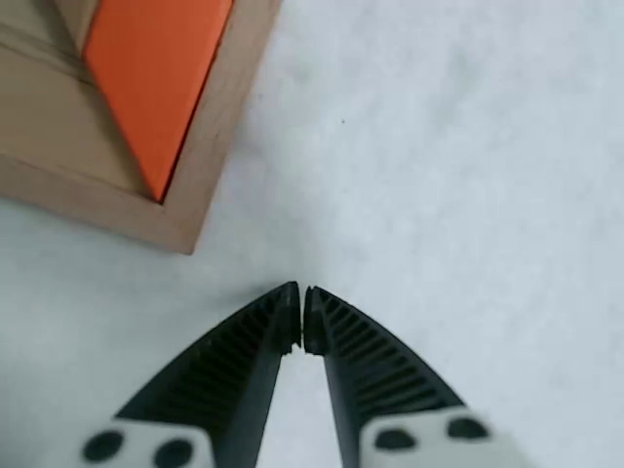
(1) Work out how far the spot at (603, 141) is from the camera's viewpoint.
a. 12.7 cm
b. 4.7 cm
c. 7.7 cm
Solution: a
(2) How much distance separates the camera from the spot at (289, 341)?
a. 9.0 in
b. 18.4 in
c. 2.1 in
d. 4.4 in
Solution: d
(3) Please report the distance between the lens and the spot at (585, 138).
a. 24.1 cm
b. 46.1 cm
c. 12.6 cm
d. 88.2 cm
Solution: c
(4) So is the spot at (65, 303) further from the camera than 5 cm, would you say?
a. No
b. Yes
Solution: b
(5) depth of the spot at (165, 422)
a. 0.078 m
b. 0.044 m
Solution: a
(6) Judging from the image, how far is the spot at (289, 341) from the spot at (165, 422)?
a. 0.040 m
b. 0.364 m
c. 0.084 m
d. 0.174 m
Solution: a
